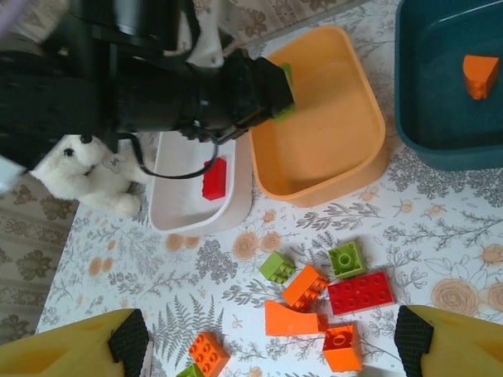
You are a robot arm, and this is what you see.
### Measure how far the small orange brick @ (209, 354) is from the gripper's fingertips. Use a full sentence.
Distance from the claw tips to the small orange brick @ (209, 354) is estimated at 35.3cm.

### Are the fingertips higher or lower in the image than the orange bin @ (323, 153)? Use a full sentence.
The fingertips are lower in the image.

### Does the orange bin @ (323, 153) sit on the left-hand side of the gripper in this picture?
No

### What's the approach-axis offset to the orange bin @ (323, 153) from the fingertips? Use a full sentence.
To be level with the orange bin @ (323, 153), the gripper must still advance 35.6cm.

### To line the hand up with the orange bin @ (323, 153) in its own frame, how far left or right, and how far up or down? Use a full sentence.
To center the orange bin @ (323, 153) on the tool axis, the gripper moves 7.8cm to the right and 6.0cm down.

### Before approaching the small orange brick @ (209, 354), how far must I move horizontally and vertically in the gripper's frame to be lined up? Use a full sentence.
Aligning the claw with the small orange brick @ (209, 354) in the gripper's own frame takes 7.2cm to the left and 27.3cm down.

